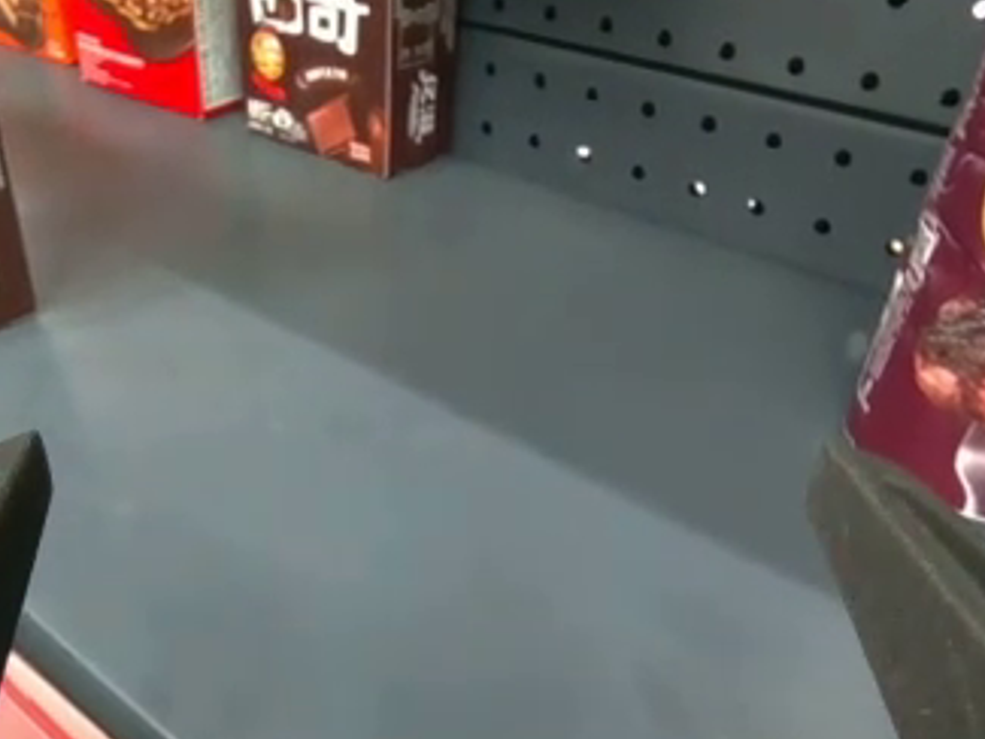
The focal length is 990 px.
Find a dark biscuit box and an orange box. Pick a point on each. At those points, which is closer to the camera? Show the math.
Dark biscuit box: pixel (347, 13), depth ≈ 41.9 cm
Orange box: pixel (37, 19), depth ≈ 54.1 cm
Compare the depths: 41.9 < 54.1
Closer to the camera: dark biscuit box
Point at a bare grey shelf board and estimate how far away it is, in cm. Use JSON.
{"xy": [434, 407], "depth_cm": 32.5}
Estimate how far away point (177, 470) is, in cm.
29.9
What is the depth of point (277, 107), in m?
0.469
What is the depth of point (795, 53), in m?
0.351
